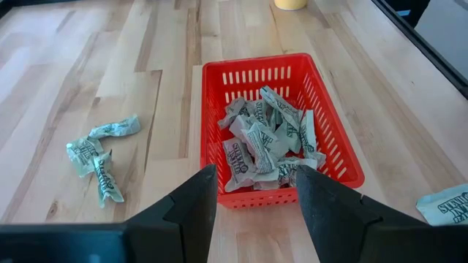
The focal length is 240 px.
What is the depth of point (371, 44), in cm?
35.5
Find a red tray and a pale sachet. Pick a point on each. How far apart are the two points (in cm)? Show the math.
Red tray: at (235, 77), depth ≈ 26.0 cm
Pale sachet: at (124, 128), depth ≈ 26.6 cm
Offset in the image plane ≈ 13.6 cm
Depth offset = 26.6 - 26.0 = 0.6 cm
Distance = √(offset in the image plane² + depth offset²) = √(13.6² + 0.6²) = 13.6 cm
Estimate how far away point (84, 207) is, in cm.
22.1
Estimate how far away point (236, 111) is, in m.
0.251
